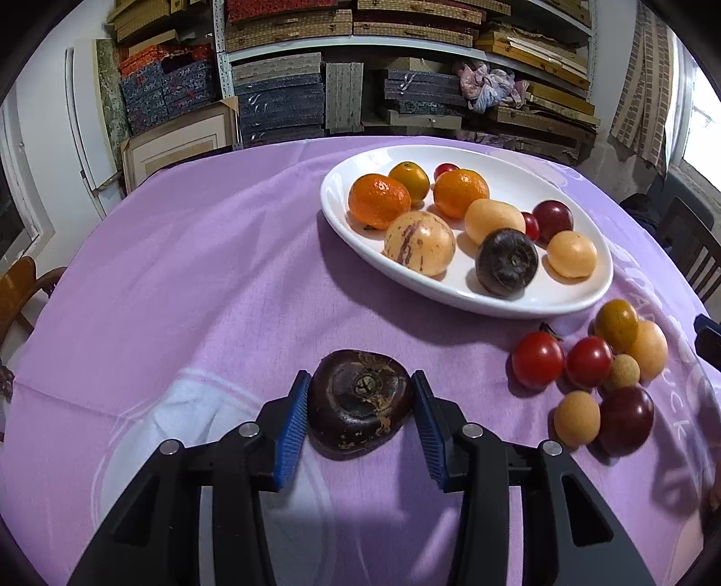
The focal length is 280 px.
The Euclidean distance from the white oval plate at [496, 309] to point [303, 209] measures 0.19m.
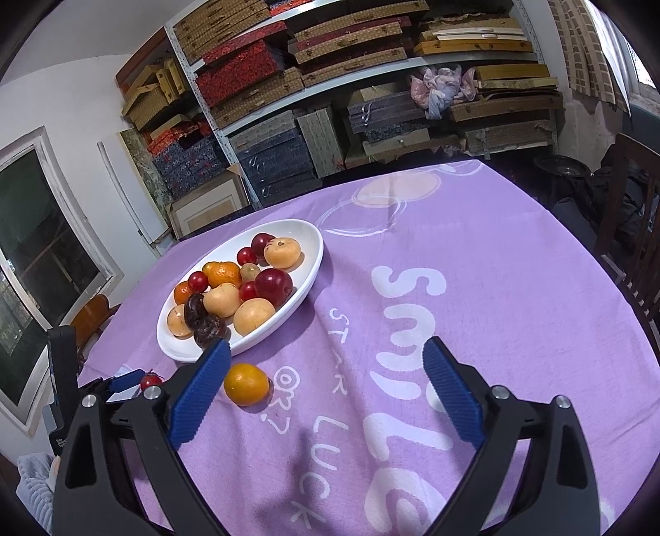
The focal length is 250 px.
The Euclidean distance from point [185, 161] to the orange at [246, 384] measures 1.70m.
